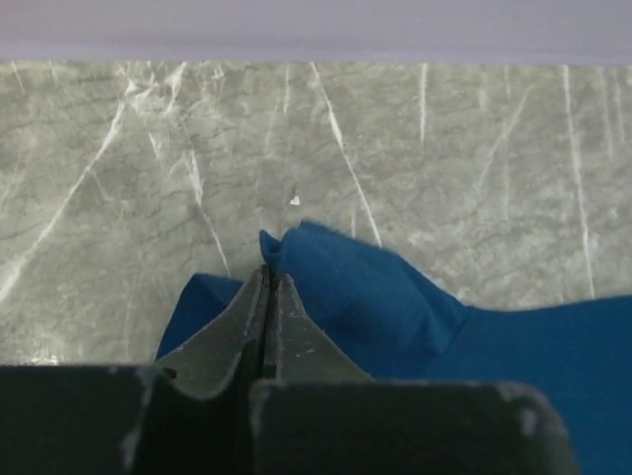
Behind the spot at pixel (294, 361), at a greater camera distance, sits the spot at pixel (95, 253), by 7 inches.
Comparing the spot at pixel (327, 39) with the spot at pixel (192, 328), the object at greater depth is the spot at pixel (327, 39).
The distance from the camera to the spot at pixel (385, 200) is 13 inches.
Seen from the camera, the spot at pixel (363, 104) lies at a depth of 13 inches.
